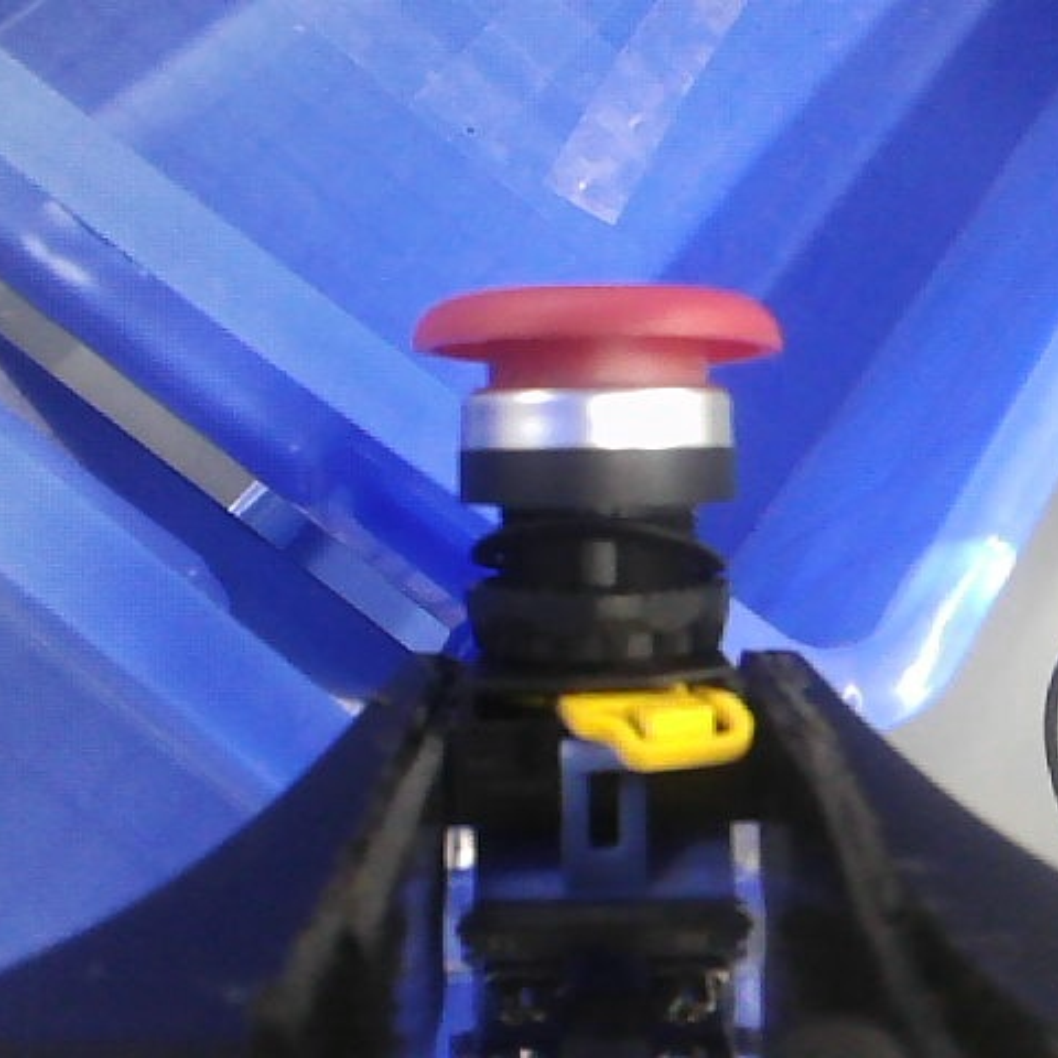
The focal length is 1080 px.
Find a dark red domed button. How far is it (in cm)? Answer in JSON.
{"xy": [541, 336], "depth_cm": 10.4}
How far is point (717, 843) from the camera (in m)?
0.107
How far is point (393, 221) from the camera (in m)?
0.379
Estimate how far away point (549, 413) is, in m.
0.106
